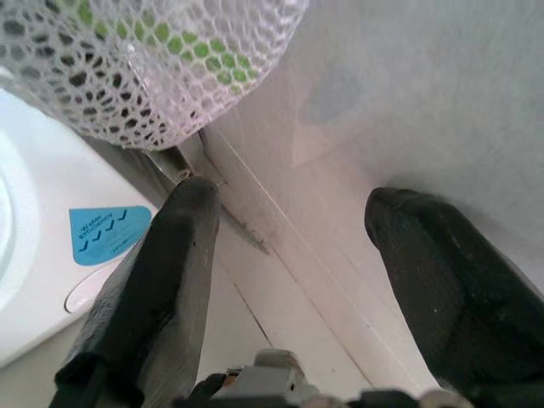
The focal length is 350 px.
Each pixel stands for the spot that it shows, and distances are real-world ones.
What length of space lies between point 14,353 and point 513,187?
0.577m

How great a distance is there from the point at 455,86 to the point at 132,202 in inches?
14.50

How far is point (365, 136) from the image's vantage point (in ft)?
0.337

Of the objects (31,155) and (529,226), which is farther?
(31,155)

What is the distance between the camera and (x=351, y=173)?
0.400 ft

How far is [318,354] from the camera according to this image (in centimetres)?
50.3

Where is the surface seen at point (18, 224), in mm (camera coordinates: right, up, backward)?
(-227, -26, -307)

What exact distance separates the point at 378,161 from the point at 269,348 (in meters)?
0.478

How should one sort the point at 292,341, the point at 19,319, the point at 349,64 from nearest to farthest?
the point at 349,64, the point at 19,319, the point at 292,341

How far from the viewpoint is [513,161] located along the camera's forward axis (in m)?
0.070

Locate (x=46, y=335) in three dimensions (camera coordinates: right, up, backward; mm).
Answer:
(-303, -188, -460)

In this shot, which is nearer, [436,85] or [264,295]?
[436,85]

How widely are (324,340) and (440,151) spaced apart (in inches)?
19.11

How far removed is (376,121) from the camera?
95mm

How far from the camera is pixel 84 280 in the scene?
41.8cm

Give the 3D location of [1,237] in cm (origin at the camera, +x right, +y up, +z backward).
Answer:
(-24.3, -3.8, -30.8)

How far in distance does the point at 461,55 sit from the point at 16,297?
0.455 meters

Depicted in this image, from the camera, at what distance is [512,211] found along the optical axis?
0.076 metres

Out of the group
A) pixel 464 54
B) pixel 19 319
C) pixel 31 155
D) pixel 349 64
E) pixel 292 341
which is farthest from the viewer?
pixel 292 341

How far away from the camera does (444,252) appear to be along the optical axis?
6.7 cm

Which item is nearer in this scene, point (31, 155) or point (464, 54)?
point (464, 54)

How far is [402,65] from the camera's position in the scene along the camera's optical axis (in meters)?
0.077

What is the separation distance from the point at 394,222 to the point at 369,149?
0.030 metres
